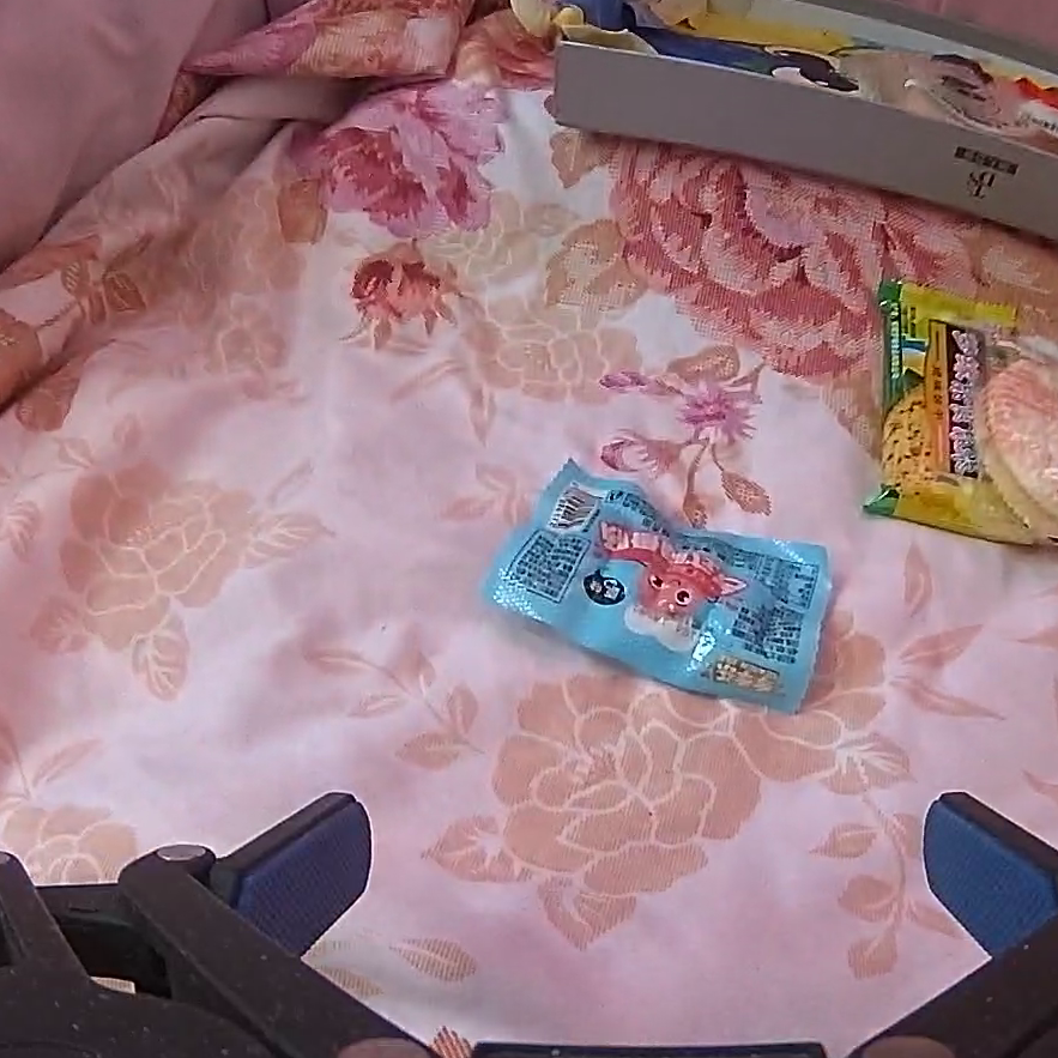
The grey box located at 727,110 doesn't move. Which direction in the frame, up or down, does the blue packet have to travel to reach it?
a: up b: down

a

which way must the blue packet travel sideways to end up centred in the photo?
a: left b: right

a

Considering only horizontal position, should the grey box located at 727,110 be moved right or left to be centred in the frame?
a: right b: left

b

